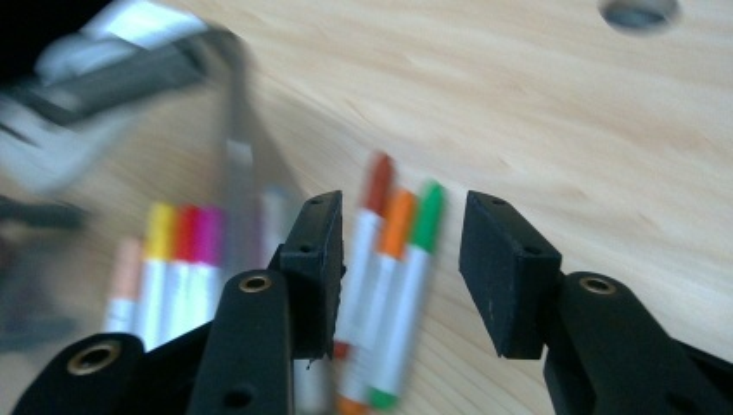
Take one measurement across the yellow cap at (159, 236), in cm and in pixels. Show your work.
Physical size ≈ 4.1 cm
Endpoints: (158, 258), (163, 202)
Size in the image = √((163 − 158)² + (258 − 202)²) = 56 px
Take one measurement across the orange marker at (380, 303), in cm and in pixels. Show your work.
Physical size ≈ 1.8 cm
Endpoints: (363, 299), (393, 307)
Size in the image = √((393 − 363)² + (307 − 299)²) = 31 px
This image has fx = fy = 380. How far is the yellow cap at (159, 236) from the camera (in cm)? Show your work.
Depth = focal length × physical size / size in the image = 380 × 4.1 / 56 = 27.8 cm
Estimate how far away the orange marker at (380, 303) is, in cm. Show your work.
Depth = focal length × physical size / size in the image = 380 × 1.8 / 31 = 22.1 cm
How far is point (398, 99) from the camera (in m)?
0.297
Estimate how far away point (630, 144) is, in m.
0.234
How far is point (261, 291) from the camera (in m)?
0.069
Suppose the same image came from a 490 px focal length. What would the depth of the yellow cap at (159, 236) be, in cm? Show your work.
Depth = focal length × physical size / size in the image = 490 × 4.1 / 56 = 35.9 cm
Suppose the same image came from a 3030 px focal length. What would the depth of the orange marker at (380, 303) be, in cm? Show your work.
Depth = focal length × physical size / size in the image = 3030 × 1.8 / 31 = 175.9 cm
